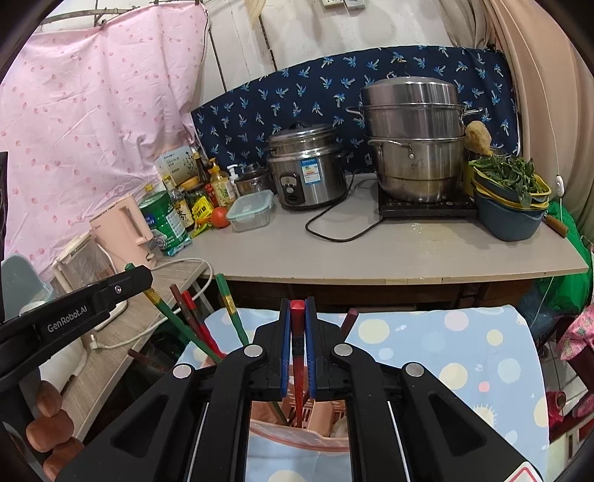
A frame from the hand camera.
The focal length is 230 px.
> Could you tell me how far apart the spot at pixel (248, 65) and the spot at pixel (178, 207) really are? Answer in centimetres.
approx. 74.8 centimetres
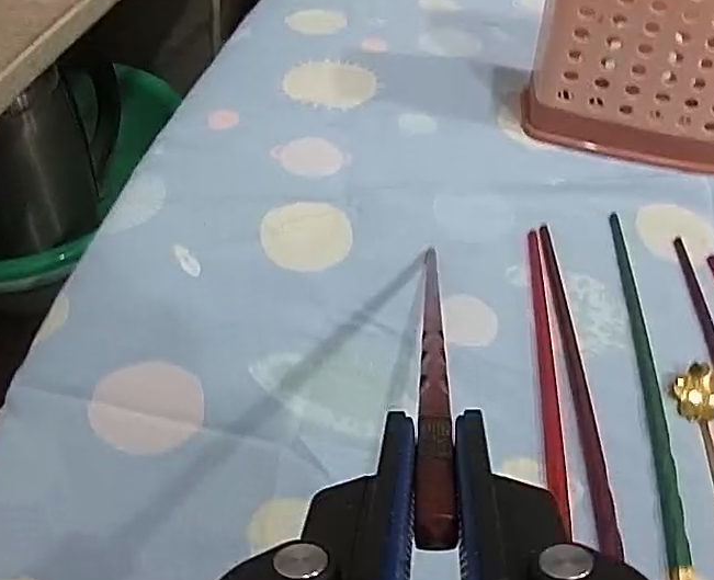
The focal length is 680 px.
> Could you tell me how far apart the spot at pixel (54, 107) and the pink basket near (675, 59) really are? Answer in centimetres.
approx. 50.3 centimetres
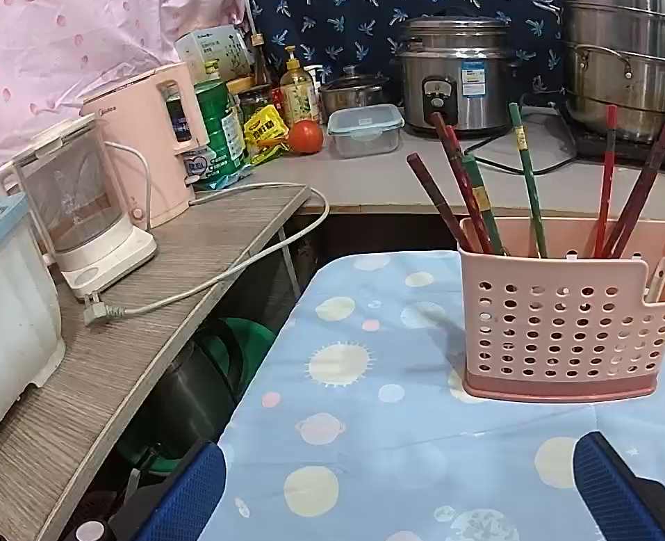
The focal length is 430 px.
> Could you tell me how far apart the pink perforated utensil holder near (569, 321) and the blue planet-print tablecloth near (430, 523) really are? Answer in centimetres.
approx. 18.4 centimetres
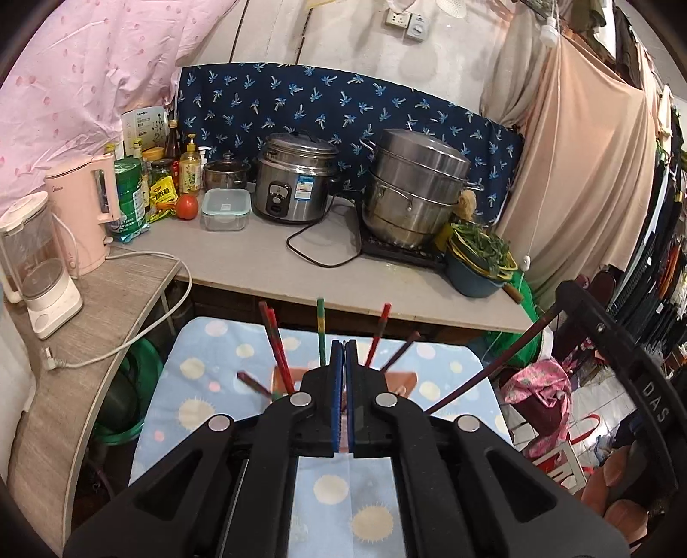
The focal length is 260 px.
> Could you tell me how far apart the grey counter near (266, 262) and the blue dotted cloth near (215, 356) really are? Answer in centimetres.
approx. 27.8 centimetres
